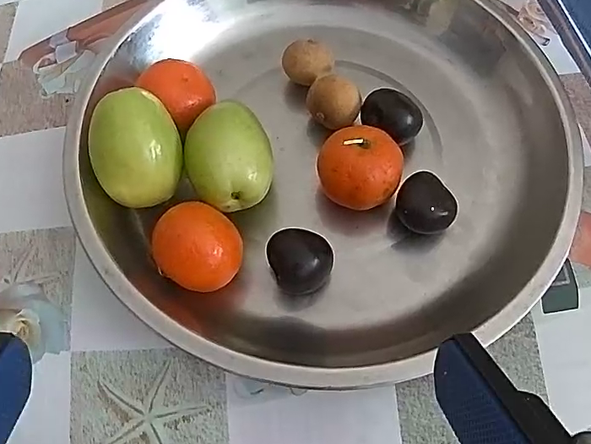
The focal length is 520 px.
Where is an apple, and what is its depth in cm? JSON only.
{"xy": [229, 152], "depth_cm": 20.9}
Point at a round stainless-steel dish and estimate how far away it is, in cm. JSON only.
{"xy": [501, 129], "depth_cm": 23.1}
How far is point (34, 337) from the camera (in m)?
0.215
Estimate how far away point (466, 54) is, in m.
0.250
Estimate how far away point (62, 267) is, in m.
0.231
